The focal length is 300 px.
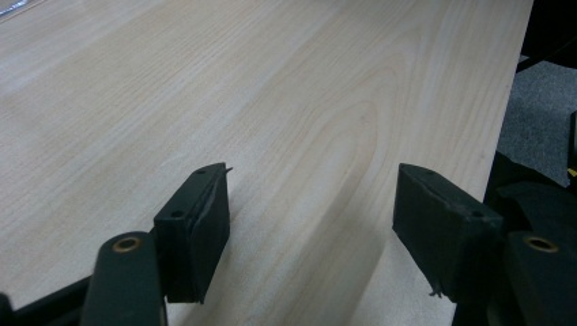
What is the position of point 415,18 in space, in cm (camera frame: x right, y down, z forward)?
(8.7, -10.0, 20.1)

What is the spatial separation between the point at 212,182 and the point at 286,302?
5.1 centimetres

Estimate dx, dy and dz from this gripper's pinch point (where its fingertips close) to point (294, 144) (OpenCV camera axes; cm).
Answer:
(-0.7, -1.6, 2.3)

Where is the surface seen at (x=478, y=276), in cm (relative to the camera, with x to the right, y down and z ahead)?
(4.3, 2.6, 6.7)

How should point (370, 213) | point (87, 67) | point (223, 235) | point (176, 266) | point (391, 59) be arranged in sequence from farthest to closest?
point (391, 59), point (87, 67), point (370, 213), point (223, 235), point (176, 266)

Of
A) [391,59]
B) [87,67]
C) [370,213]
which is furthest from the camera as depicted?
[391,59]

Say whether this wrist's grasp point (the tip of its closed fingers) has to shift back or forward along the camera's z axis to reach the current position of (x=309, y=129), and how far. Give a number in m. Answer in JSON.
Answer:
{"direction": "forward", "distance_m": 0.028}

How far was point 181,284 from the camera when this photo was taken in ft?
0.22

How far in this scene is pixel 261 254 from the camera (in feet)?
0.36

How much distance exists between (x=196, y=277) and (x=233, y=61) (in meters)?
0.12

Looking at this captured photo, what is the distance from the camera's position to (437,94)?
0.542 ft

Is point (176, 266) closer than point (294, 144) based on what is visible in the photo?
Yes

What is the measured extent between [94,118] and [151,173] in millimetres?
40

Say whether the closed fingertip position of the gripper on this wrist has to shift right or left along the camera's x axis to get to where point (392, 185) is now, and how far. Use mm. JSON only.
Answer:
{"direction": "right", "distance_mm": 37}

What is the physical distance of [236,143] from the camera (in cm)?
13.3

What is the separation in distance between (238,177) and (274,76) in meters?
0.06

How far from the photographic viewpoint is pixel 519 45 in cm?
20.0

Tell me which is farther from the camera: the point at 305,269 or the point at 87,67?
the point at 87,67

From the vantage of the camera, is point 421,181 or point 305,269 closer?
point 421,181

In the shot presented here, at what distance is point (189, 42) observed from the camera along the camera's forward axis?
162 millimetres

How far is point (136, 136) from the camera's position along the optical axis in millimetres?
129

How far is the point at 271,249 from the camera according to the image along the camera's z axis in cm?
11.1

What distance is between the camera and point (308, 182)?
12.7cm

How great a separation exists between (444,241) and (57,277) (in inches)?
4.71

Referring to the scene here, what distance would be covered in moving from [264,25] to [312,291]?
15.0 centimetres

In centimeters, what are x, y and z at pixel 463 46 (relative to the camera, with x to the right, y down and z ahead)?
(11.4, -7.6, 19.1)

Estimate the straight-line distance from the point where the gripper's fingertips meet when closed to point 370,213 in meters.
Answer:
0.03
